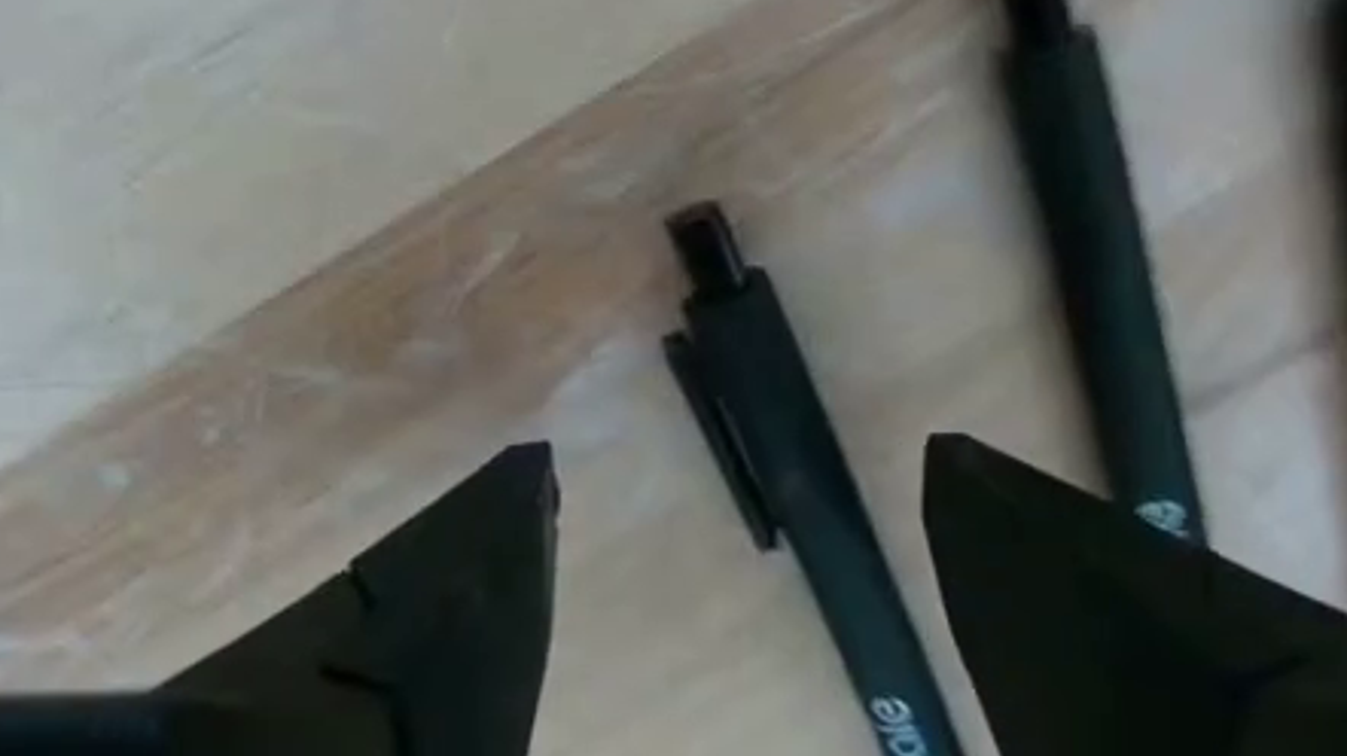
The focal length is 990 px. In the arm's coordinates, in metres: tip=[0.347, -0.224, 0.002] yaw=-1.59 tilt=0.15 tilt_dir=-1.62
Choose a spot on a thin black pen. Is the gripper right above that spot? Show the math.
Thin black pen: pixel (812, 538)
Going straight down, the gripper lands at: (727, 457)
Offset right in the picture ≈ 0.010 m
Offset up in the picture ≈ -0.010 m
Picture right, in the arm's axes = (cos(yaw), sin(yaw)) = (cos(-1.59), sin(-1.59)) = (-0.019, -1.000)
Picture up, in the arm's axes = (-sin(yaw), cos(yaw)) = (1.000, -0.019)
Move = offset right · picture right + offset up · picture up = 0.010 · (-0.019, -1.000) + (-0.010) · (1.000, -0.019) = (-0.010, -0.010) m
New position = tip + move = (0.347, -0.224) + (-0.010, -0.010) = (0.337, -0.234) m
Distance to move = √((-0.010)² + (-0.010)²) = 0.014 m
Lined up (within 0.02 m)? 0.014 < 0.02, so yes
